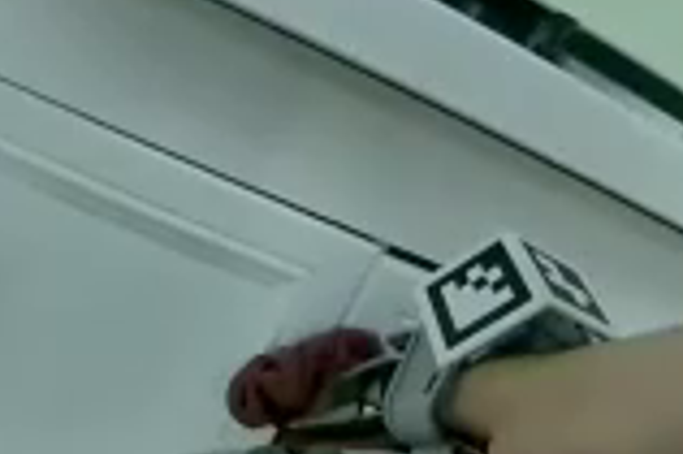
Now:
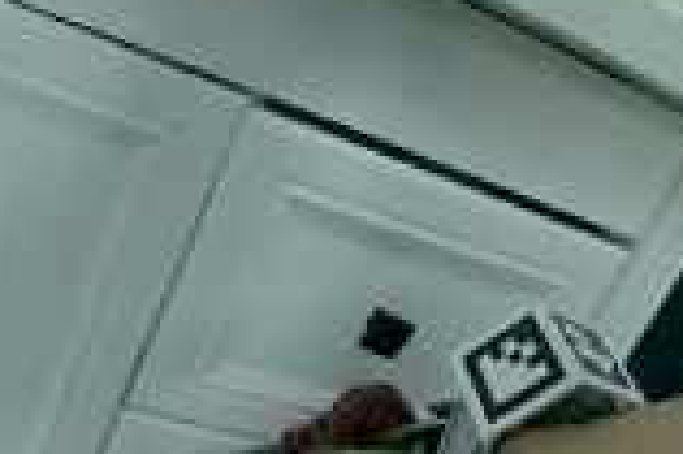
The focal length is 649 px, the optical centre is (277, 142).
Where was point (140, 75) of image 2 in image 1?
[264, 216]
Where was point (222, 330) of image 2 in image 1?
hidden
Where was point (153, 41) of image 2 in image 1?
[294, 196]
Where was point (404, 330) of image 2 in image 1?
[476, 431]
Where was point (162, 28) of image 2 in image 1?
[302, 186]
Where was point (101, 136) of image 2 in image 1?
[242, 273]
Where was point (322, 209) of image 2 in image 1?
hidden
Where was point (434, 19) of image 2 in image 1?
[524, 180]
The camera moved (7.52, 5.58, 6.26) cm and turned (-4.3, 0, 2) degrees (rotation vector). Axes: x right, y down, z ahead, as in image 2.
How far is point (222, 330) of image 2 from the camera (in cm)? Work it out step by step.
In image 1: hidden, so can't triangulate
Estimated depth ≈ 39.4 cm
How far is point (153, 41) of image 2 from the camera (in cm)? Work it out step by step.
In image 1: (294, 196)
Lens distortion: small
Corrected for the turn = (294, 196) rotated by (4.3, 0, -2) degrees = (295, 147)
Shift in x = 295 - 153 = 142 px
Pixels from centre = 295 - 277 = 18 px
Depth = (focal length × move right - pixels from centre × move ahead) / shift = (649 × 7.52 - 18 × 6.26) / 142 = (4880.48 - 112.68) / 142 = 4767.8 / 142 = 33.6 cm
